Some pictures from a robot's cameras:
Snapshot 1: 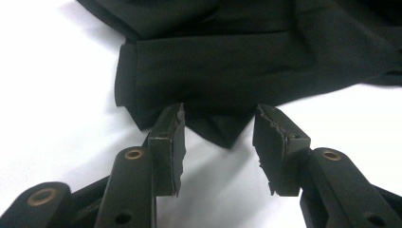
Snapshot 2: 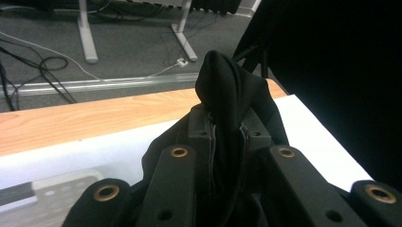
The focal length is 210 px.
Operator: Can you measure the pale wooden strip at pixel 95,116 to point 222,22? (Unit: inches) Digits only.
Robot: 87.4
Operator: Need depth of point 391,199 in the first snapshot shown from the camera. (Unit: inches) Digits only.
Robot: 2.4
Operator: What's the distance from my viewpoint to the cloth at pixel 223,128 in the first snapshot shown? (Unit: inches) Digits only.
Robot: 5.5
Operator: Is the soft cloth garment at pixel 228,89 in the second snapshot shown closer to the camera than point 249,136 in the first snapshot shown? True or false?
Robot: True
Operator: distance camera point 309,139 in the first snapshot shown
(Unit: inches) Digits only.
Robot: 2.8
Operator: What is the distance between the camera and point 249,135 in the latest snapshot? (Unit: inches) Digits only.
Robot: 3.2
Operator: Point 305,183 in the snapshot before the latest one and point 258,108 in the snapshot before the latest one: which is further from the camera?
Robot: point 258,108 in the snapshot before the latest one
